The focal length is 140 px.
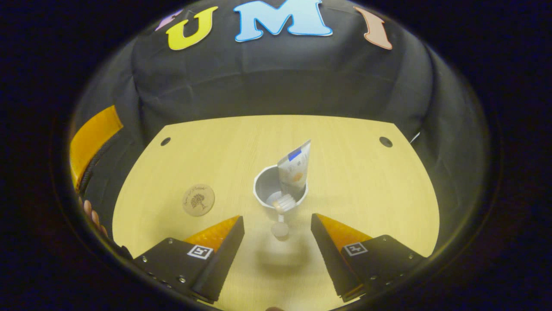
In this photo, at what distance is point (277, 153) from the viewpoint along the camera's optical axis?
1.170ft

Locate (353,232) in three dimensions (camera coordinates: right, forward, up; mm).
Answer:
(67, 92, -72)

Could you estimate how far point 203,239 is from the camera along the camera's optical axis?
0.274ft

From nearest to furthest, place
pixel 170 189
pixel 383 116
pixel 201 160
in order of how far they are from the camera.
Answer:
1. pixel 170 189
2. pixel 201 160
3. pixel 383 116

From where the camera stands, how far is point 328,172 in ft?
0.993

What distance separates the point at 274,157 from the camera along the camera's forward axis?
348 mm

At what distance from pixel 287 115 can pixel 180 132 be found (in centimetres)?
45.8

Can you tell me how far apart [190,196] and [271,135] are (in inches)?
11.66

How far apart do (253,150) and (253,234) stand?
0.782 feet

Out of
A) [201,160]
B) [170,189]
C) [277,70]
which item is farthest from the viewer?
[277,70]

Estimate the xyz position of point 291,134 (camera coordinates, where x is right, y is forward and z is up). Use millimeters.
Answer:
(43, 411, 85)

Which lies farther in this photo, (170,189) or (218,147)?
(218,147)

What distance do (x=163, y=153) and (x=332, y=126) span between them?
61.4 cm

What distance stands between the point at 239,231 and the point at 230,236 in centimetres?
2.8

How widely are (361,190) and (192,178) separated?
0.407 metres

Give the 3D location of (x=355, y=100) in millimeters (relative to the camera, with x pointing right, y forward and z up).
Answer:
(319, 453, 271)

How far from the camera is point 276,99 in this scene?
511 mm

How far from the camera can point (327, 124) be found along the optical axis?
44.0 cm

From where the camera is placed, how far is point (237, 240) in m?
0.112

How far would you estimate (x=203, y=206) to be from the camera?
252 mm

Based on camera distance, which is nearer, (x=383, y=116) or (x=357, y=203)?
(x=357, y=203)

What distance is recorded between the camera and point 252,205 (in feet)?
0.842

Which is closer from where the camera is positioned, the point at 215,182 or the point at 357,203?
the point at 357,203
